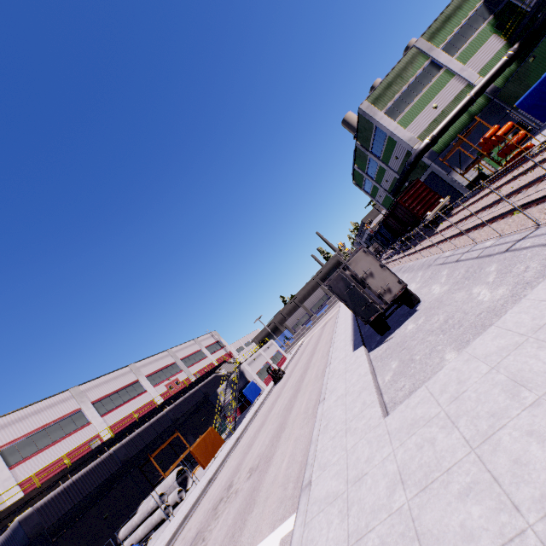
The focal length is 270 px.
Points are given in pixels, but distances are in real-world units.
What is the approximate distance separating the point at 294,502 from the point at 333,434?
2.00m

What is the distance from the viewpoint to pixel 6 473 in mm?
20188

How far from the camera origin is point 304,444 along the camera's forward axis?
1026cm

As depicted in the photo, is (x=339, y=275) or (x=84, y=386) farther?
(x=84, y=386)

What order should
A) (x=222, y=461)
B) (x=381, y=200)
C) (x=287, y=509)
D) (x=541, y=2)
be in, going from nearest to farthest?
(x=287, y=509) < (x=222, y=461) < (x=541, y=2) < (x=381, y=200)

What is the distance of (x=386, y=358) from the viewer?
11109 millimetres

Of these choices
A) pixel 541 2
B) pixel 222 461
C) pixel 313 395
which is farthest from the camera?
pixel 541 2

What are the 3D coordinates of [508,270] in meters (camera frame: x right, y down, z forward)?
(7.06, -0.09, 8.20)

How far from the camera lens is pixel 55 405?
2617cm

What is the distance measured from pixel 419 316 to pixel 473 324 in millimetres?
4449

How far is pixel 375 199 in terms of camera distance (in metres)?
52.1

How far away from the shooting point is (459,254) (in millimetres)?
13438

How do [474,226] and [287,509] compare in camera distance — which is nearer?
[287,509]

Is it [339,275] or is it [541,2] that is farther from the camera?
[541,2]

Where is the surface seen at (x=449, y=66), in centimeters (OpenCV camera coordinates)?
(1803, -2108, 2794)

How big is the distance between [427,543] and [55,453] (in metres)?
31.1

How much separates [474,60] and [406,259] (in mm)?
21318

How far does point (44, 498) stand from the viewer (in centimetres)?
2078

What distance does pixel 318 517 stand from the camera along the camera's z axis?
5.55 meters

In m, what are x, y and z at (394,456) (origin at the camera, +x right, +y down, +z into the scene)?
(2.30, 3.47, 5.16)

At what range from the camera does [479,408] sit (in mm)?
4441

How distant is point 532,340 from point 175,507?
26400 millimetres

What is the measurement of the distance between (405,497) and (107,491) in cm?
2847
